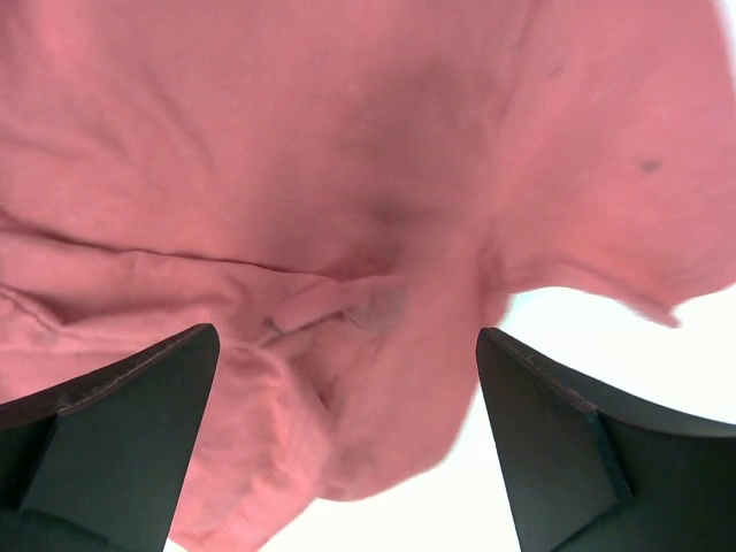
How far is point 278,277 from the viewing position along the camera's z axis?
0.205 m

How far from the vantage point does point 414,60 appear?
0.632ft

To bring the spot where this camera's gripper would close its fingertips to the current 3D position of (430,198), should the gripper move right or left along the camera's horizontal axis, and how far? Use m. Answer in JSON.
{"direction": "right", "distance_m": 0.037}

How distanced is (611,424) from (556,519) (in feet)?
0.105

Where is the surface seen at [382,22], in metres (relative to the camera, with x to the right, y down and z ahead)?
(0.008, -0.110, 0.188)

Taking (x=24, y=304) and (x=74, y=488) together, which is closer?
(x=74, y=488)

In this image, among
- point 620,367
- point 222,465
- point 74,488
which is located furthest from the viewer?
point 620,367

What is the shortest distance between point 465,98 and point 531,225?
67mm

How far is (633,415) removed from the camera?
2.90 inches

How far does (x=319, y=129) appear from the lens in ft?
0.655

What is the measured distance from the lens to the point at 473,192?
0.211m

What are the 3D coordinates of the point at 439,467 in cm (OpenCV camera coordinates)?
(4.5, 10.8, 26.3)

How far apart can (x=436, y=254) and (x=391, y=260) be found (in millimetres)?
22

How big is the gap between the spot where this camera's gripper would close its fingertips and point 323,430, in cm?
7.3

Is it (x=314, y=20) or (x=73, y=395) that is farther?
(x=314, y=20)

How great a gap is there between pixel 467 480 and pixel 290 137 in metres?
0.216

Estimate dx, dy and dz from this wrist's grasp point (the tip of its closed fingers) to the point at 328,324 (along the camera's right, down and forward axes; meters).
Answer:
(-0.010, 0.002, 0.055)

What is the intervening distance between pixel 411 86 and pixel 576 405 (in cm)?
15.9

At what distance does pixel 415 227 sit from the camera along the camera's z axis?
0.702 feet

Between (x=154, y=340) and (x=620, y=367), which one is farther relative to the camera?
(x=620, y=367)

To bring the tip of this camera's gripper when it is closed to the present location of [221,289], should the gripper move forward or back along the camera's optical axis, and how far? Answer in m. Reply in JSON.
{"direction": "forward", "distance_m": 0.053}

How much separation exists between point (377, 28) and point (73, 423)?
7.16 inches

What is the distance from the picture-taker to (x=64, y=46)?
187 mm

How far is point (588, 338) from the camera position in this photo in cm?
24.1

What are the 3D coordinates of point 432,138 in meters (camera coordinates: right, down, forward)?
(0.032, -0.065, 0.203)

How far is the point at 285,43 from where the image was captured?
0.189 meters

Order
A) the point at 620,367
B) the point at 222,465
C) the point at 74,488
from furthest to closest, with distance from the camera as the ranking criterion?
1. the point at 620,367
2. the point at 222,465
3. the point at 74,488
